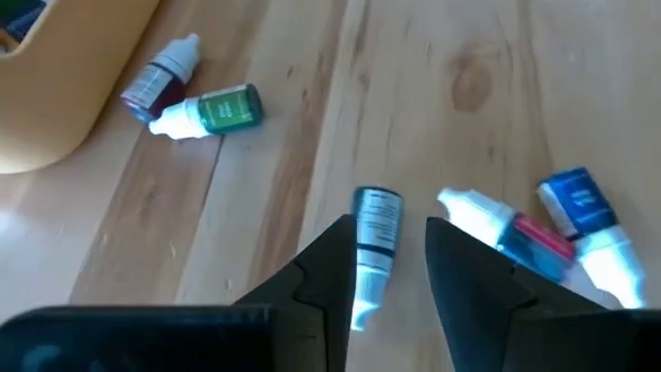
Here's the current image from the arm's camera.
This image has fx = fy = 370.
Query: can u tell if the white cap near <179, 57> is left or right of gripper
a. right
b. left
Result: b.
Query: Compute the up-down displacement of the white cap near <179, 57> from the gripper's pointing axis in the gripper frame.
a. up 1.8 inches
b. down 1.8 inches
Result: a.
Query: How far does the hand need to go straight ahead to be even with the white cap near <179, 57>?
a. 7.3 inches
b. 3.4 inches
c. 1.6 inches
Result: b.
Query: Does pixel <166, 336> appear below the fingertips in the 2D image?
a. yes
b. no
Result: a.
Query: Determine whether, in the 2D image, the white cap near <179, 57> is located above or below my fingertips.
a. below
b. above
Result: b.
